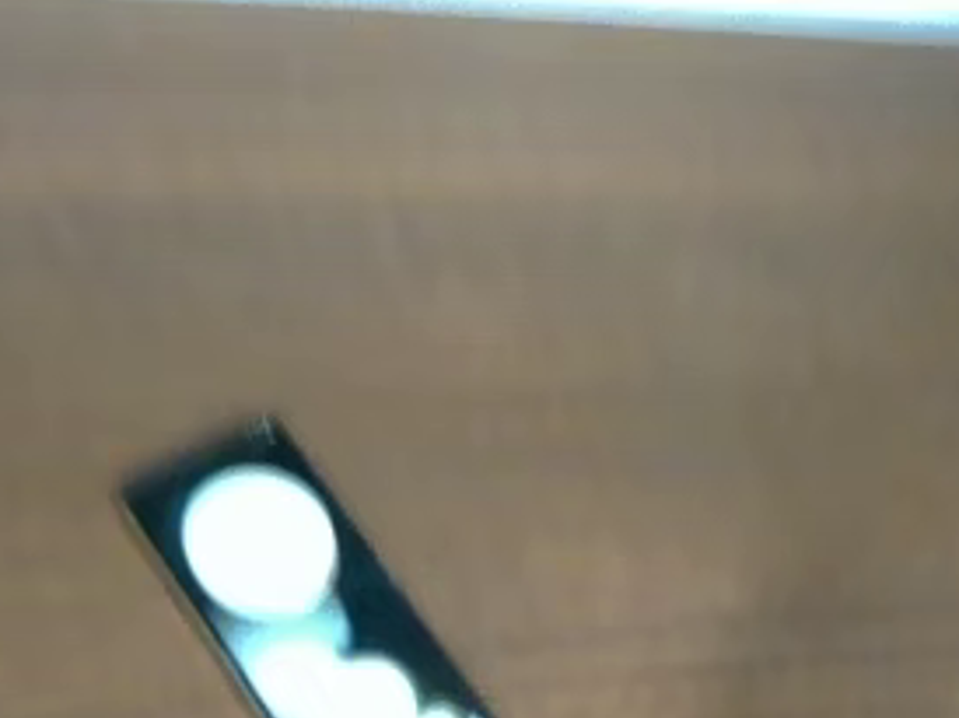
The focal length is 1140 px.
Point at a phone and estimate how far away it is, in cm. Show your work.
Position in the image: (369, 709)
Opposite edges: (237, 682), (388, 574)
Size in the image = √((388 − 237)² + (682 − 574)²) = 186 px
Actual size ≈ 7.0 cm
Depth = focal length × actual size / size in the image = 1140 × 7.0 / 186 = 42.9 cm
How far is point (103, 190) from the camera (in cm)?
49.5
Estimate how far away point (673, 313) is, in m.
0.544
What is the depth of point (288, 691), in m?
0.406
